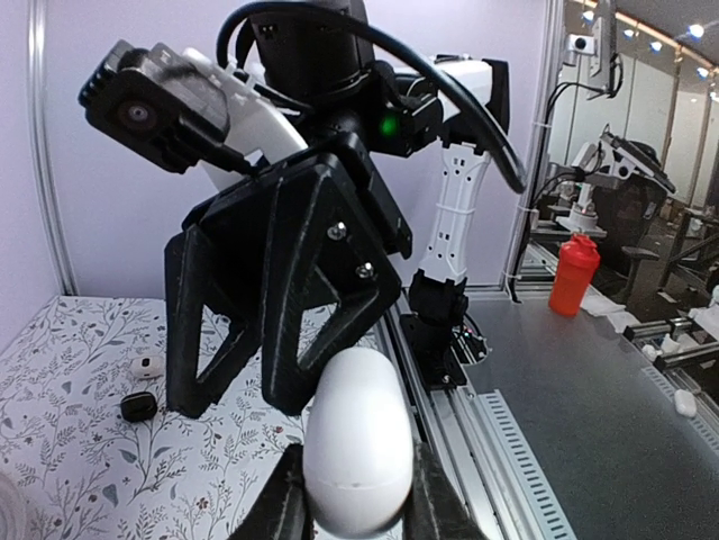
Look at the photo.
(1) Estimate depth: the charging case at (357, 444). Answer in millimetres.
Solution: Depth: 69 mm.
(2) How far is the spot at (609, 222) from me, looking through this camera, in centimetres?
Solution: It's 171.7 cm away.
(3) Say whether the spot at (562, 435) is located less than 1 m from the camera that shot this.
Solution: Yes.
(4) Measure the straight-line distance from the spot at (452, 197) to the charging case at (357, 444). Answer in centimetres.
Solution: I'd say 46.5 cm.
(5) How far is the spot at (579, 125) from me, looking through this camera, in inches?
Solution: Roughly 131.5 in from the viewpoint.
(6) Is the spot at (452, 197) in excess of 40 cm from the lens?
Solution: Yes.
